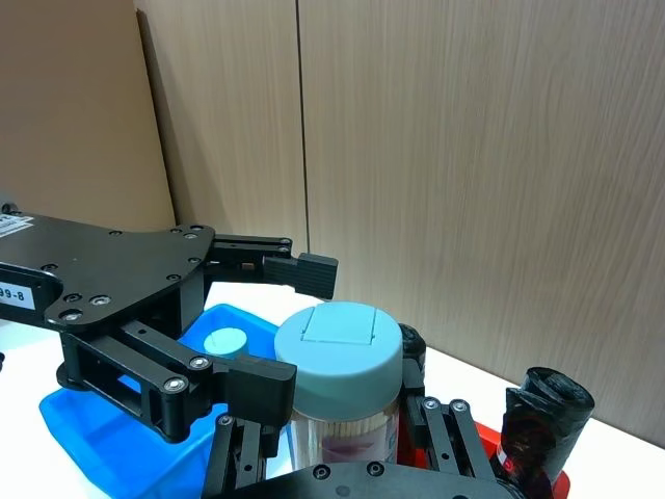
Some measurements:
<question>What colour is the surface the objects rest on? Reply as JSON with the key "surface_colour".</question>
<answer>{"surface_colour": "white"}</answer>
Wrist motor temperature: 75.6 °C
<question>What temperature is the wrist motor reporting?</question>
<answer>The wrist motor is reporting 75.6 °C.</answer>
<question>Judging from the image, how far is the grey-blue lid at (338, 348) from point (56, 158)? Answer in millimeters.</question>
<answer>791mm</answer>
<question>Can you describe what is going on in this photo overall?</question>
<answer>Black robot grippers are seen close up around a clear container with a pale blue lid. A blue tray and something red are nearby, along with a dark, shiny wrapped object on the right. Behind them are wood-grain panels and a plain brown panel.</answer>
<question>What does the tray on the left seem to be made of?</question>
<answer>It seems to be made of plastic.</answer>
